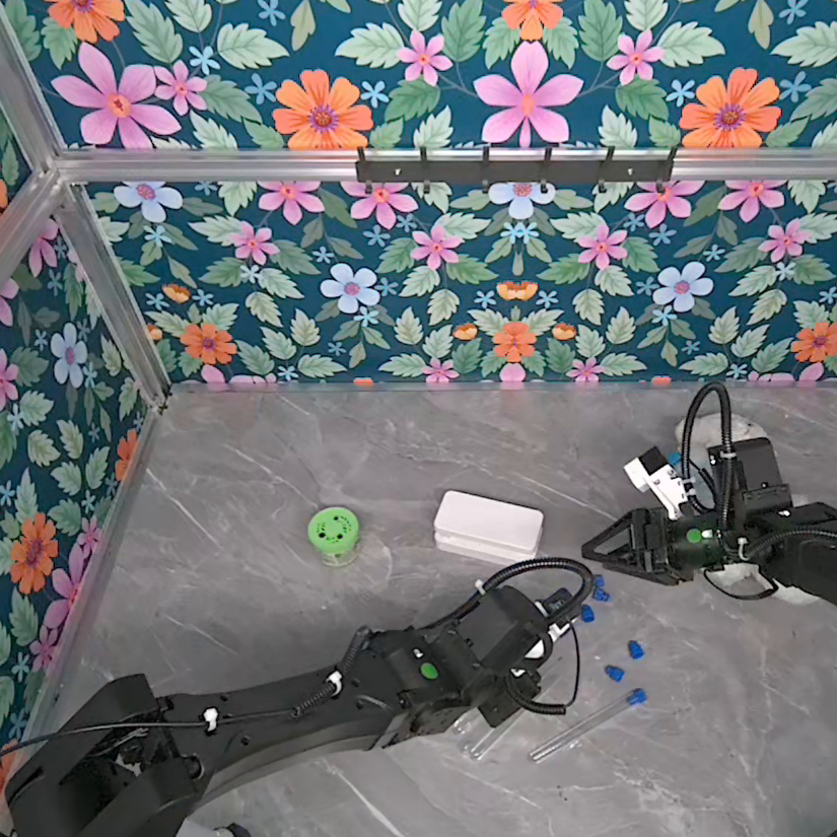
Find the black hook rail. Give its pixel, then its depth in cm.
(609, 166), 93.4 cm
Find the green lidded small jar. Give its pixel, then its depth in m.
(333, 532), 0.993 m
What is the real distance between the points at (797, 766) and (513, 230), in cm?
77.2
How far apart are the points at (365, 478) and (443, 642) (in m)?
0.50
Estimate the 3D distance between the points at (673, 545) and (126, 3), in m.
0.84
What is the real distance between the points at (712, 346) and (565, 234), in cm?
32.3
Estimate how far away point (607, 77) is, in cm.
87.9
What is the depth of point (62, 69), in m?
0.87
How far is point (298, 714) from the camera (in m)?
0.51
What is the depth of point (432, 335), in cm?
119.1
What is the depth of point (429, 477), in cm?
111.6
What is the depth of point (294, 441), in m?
1.16
